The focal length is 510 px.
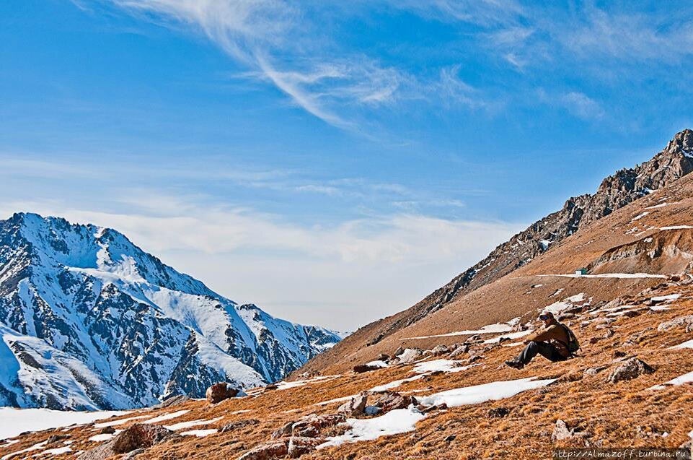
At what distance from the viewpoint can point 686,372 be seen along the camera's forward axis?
59.4 ft

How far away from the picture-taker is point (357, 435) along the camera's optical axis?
1955 cm

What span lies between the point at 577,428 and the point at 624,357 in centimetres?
1181

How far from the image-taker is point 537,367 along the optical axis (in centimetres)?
2684

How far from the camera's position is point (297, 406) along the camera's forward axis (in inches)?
1422

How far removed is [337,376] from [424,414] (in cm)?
3395

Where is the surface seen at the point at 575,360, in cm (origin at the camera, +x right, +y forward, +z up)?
(1171, 2627, -666)

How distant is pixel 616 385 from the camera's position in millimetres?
18797

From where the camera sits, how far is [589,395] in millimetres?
18297

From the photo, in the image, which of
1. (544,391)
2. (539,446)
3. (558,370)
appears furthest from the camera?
(558,370)

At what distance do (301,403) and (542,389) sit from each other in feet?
70.9

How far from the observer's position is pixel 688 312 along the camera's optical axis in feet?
115

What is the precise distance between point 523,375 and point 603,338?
36.1ft

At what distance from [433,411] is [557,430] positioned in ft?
24.4

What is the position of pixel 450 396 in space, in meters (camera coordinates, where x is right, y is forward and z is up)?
(4.75, 23.55, -7.59)

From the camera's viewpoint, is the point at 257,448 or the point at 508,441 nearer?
the point at 508,441

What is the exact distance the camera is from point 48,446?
4375 cm

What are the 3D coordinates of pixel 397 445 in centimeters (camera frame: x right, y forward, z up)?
(173, 1738, -726)

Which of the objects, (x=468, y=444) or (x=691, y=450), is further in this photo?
(x=468, y=444)

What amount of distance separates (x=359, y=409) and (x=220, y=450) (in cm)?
656

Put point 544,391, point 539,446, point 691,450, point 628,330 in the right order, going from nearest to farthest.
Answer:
point 691,450
point 539,446
point 544,391
point 628,330

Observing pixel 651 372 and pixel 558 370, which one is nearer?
pixel 651 372

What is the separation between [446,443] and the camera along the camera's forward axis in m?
16.3
